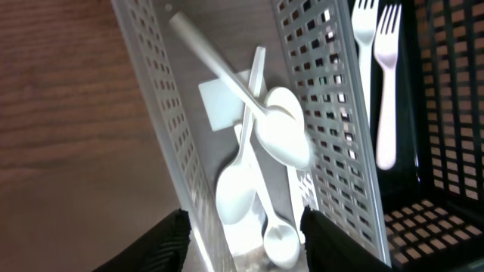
- the white handle seen at (387, 125) side relative to gripper (left/right): right
- the white handle seen at (387, 125) forward offset from fingertips along the gripper's pointing direction (mm): 156
